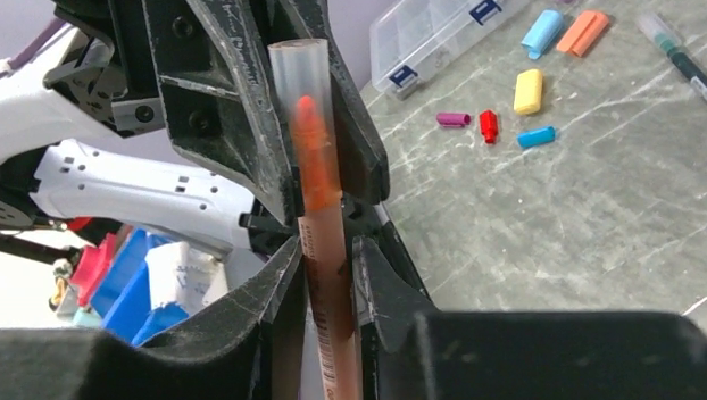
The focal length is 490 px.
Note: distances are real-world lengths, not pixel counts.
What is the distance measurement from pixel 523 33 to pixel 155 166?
1.265ft

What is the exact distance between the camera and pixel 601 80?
15.94 inches

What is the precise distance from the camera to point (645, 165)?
348 millimetres

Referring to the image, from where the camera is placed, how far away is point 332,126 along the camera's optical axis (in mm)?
113

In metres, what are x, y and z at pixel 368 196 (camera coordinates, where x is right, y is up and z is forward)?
(0.004, 0.001, 0.114)

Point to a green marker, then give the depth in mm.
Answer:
[697,85], 333 mm

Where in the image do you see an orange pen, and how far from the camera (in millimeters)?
[329, 289], 129 millimeters

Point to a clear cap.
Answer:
[298, 85]

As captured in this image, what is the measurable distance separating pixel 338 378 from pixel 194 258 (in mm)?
663

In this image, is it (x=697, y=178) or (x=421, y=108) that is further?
(x=421, y=108)

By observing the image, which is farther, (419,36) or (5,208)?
(419,36)

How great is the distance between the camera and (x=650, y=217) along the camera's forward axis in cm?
33.1

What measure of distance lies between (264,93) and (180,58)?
0.06 metres

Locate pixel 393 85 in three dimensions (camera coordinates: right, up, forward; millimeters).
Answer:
(49, 139, 593)

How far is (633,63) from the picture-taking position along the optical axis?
38.8cm

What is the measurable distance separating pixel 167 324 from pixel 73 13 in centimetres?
51.9

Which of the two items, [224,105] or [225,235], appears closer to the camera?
[224,105]

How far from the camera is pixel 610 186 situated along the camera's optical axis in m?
0.36

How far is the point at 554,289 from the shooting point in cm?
36.4

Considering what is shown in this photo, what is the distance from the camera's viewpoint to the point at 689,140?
1.087 ft
